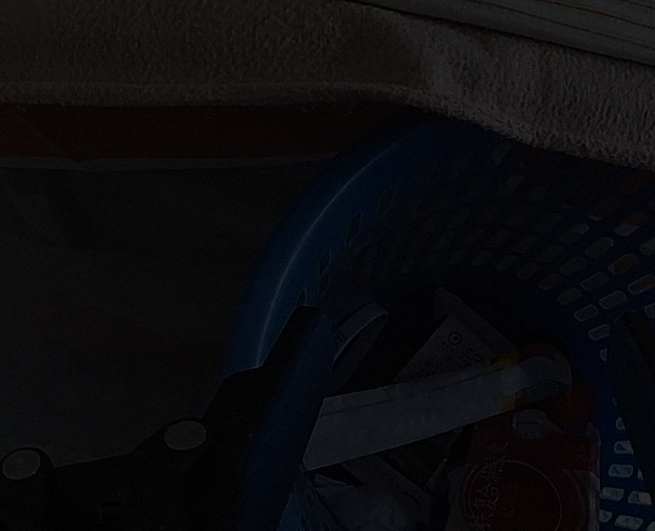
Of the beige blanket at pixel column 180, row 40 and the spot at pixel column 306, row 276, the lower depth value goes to the beige blanket at pixel column 180, row 40.
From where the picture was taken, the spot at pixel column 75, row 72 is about 12.8 cm away.
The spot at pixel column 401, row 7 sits 12.7 cm from the camera.
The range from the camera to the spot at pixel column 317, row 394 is 11.0 cm.
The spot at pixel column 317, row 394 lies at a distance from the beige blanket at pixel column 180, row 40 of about 8.3 cm.
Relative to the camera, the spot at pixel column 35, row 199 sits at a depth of 42.4 cm.
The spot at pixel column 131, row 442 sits 39.0 cm from the camera.
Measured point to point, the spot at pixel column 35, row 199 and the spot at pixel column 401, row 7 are 38.9 cm apart.
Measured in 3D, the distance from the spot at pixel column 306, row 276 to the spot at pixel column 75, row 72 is 10.3 cm.
